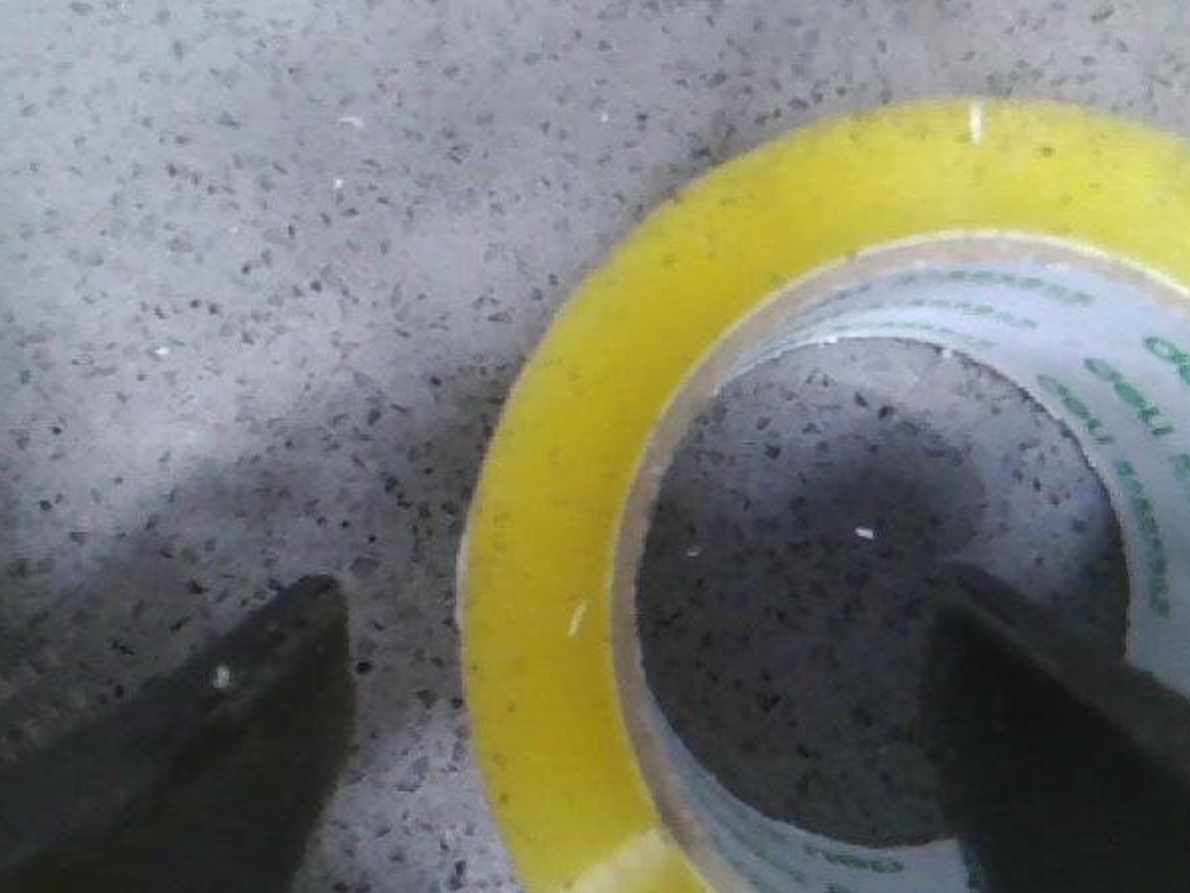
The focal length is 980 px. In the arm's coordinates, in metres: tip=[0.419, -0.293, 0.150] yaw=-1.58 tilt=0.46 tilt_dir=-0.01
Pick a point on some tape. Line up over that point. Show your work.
Tape: pixel (1071, 248)
Where the gripper would land: (627, 687)
Offset right in the picture ≈ 0.043 m
Offset up in the picture ≈ 0.049 m
Picture right, in the arm's axes = (cos(yaw), sin(yaw)) = (cos(-1.58), sin(-1.58)) = (-0.009, -1.000)
Picture up, in the arm's axes = (-sin(yaw), cos(yaw)) = (1.000, -0.009)
Move = offset right × picture right + offset up × picture up = 0.043 × (-0.009, -1.000) + 0.049 × (1.000, -0.009) = (0.049, -0.043) m
Goal = tip + move = (0.419, -0.293) + (0.049, -0.043) = (0.468, -0.336) m
Distance to move = √(0.049² + (-0.043)²) = 0.065 m
Lined up before the move (within 0.02 m)? 0.065 ≥ 0.02, so no
